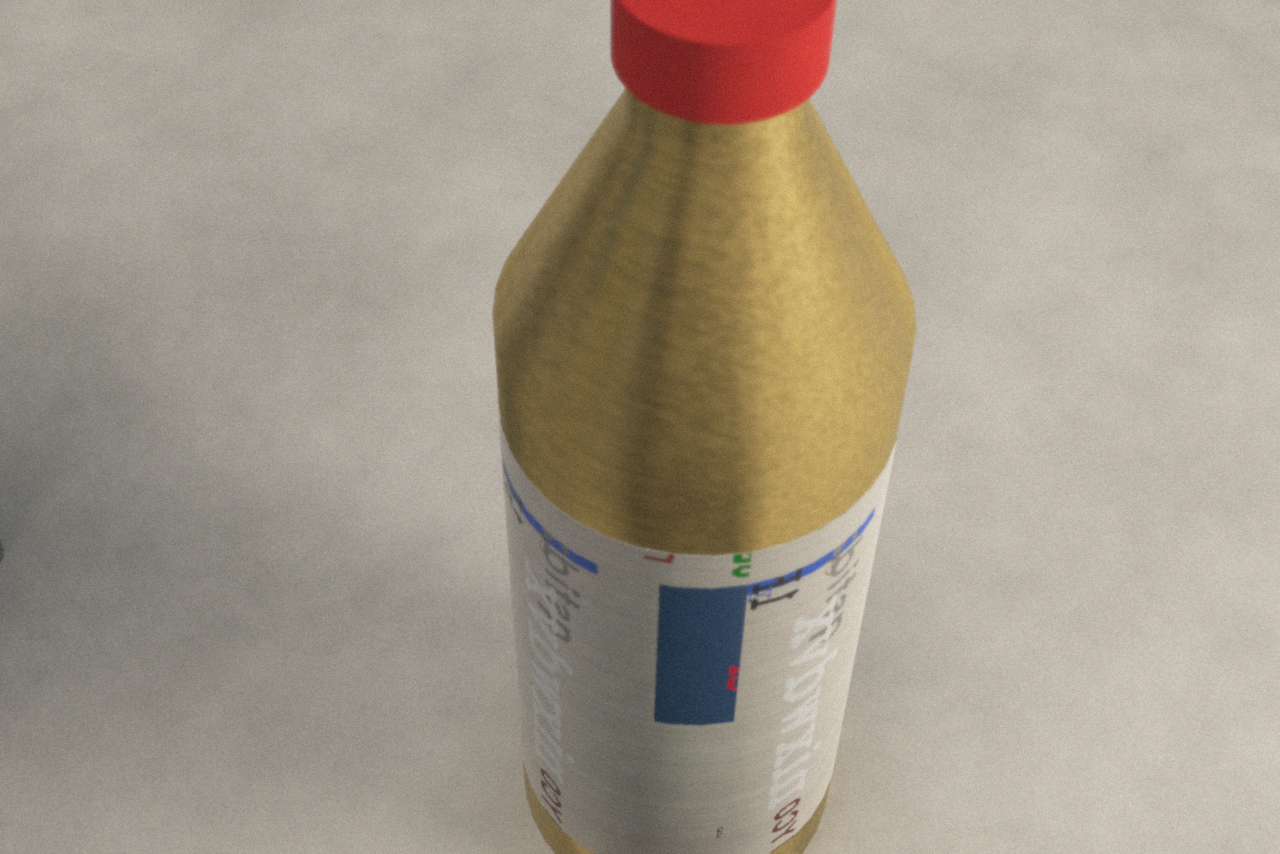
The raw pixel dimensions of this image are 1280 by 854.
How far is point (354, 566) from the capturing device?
42.8 cm

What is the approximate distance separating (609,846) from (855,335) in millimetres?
140

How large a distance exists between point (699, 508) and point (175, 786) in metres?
0.175

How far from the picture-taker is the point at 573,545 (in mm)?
288

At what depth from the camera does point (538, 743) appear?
1.155ft

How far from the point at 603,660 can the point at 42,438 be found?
207 mm

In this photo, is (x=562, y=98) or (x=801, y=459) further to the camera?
(x=562, y=98)

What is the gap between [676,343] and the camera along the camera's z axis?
25.5 centimetres

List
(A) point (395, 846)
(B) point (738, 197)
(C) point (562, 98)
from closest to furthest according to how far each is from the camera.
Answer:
(B) point (738, 197) → (A) point (395, 846) → (C) point (562, 98)

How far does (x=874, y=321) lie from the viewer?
0.878 ft

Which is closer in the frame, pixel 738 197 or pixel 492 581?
pixel 738 197

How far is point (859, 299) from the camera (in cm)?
26.4

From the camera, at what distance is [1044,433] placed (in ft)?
1.503

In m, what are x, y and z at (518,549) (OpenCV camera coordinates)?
(-0.021, 0.021, 0.310)

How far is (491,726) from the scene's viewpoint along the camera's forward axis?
400mm

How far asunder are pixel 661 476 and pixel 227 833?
16.8 centimetres

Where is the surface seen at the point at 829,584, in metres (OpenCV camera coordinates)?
(0.031, 0.026, 0.298)

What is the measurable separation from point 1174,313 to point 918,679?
0.142 metres

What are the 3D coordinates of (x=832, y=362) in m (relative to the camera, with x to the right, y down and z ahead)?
(0.028, -0.009, 0.262)

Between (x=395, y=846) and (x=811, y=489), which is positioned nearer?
(x=811, y=489)

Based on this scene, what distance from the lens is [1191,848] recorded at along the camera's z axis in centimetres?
38.3

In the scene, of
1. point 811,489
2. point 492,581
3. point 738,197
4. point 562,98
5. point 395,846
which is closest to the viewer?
point 738,197

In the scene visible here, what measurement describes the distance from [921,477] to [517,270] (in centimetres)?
19.6
